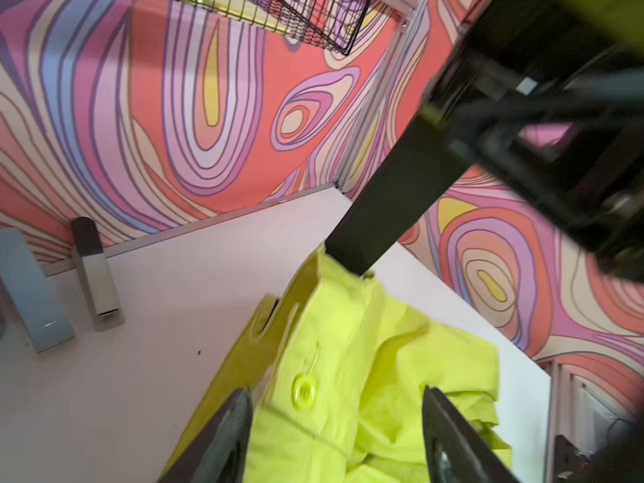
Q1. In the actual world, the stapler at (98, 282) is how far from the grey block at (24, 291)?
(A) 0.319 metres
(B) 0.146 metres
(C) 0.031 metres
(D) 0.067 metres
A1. D

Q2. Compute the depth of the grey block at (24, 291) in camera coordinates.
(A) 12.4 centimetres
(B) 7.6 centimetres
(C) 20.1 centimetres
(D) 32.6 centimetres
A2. D

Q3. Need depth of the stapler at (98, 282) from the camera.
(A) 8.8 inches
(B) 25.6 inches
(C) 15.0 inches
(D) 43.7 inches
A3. C

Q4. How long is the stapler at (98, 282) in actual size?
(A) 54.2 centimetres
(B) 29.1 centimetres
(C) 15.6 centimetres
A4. C

